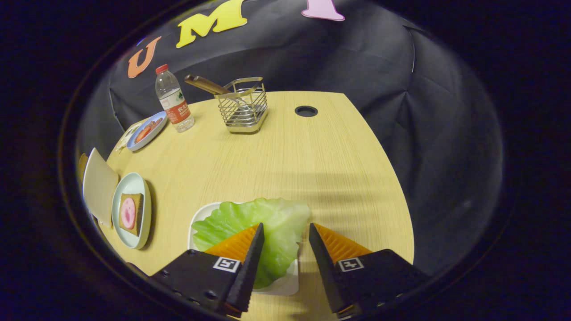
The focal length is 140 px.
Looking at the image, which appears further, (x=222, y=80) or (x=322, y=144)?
(x=222, y=80)

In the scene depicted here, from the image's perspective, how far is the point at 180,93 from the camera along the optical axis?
23.9 cm

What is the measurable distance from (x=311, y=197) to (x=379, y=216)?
110 millimetres

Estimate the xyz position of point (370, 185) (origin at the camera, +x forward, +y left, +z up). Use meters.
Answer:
(0.198, -0.126, -0.040)

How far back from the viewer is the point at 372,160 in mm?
230

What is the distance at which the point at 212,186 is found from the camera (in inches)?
7.88

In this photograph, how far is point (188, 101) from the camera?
0.514 meters

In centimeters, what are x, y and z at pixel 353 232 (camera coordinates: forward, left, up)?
(15.3, -8.4, -10.5)

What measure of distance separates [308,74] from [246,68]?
0.844ft

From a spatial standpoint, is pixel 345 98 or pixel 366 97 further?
pixel 366 97

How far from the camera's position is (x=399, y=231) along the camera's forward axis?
14.2 cm

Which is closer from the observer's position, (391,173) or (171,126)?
(391,173)

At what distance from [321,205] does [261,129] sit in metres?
0.203

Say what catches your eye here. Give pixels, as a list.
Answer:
- plate (134, 181)
- tray (198, 218)

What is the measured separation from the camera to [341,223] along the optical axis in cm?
16.4

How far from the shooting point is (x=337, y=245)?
0.091 metres

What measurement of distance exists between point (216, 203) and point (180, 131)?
0.929 ft

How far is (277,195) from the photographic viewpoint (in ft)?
0.633
